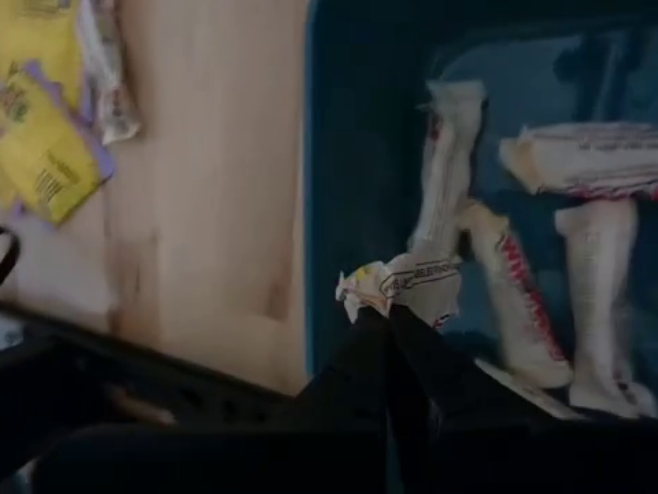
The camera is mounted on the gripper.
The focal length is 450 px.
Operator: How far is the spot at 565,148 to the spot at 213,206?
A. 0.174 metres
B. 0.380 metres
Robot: A. 0.174 metres
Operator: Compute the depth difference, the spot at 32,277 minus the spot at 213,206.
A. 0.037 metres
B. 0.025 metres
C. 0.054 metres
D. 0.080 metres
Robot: D. 0.080 metres
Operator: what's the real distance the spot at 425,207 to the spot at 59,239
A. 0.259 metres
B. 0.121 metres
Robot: A. 0.259 metres
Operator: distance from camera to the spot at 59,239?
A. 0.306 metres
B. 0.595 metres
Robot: A. 0.306 metres
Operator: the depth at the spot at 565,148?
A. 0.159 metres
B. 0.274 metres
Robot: A. 0.159 metres
